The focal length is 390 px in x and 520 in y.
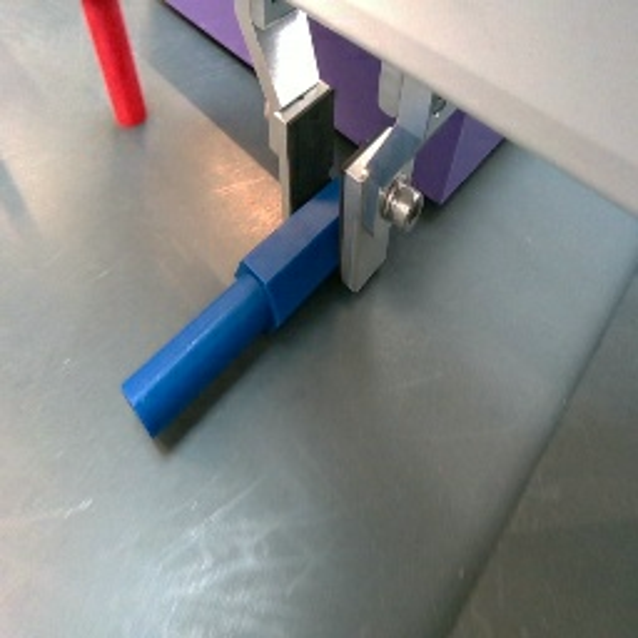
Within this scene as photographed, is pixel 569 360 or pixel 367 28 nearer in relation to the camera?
pixel 367 28

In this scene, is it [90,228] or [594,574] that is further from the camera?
[90,228]

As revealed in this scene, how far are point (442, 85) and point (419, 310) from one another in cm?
8.0

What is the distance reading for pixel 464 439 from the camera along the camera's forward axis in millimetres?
120

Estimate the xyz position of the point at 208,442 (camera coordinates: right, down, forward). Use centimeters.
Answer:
(-3.1, 2.8, 11.7)

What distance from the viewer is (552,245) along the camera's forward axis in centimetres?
16.2

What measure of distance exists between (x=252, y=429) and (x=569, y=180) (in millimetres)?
171

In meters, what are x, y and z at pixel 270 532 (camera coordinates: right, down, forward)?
(-0.011, 0.044, 0.106)

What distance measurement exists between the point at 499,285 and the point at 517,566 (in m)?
0.084

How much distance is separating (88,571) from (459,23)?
0.124 meters

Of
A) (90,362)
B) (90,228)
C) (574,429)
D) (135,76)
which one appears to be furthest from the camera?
(135,76)

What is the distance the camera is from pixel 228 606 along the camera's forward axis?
9.7cm

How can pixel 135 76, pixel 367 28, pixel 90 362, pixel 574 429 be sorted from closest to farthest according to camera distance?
pixel 367 28
pixel 574 429
pixel 90 362
pixel 135 76

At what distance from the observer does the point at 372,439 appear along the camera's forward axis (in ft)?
0.391

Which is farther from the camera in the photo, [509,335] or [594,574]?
[509,335]

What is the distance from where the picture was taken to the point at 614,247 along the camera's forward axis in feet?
0.532

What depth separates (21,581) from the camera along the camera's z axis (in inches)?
3.86

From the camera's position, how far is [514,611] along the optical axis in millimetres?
84

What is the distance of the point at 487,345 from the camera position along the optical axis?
13.7 centimetres

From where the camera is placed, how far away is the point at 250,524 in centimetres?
10.7

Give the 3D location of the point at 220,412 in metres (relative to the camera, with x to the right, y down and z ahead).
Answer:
(-0.029, 0.022, 0.122)

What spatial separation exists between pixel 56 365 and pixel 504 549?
139mm

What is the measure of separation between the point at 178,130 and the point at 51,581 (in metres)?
0.151
